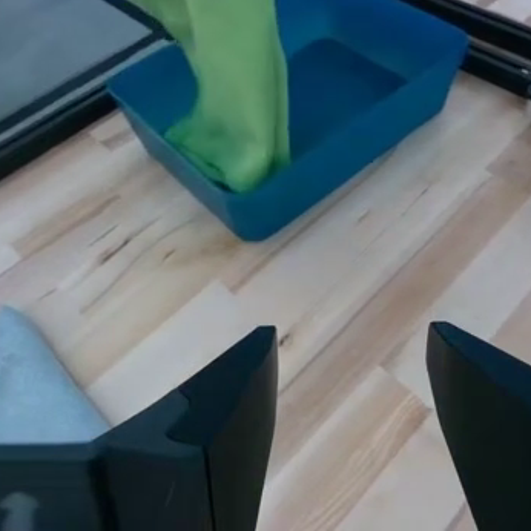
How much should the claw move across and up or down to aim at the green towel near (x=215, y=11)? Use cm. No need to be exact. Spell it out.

left by seven centimetres / up by ten centimetres

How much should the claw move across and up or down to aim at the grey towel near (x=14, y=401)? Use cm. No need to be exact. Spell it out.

left by nineteen centimetres / down by thirteen centimetres

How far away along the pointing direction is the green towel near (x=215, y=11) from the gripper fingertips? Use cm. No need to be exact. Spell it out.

twenty-five centimetres

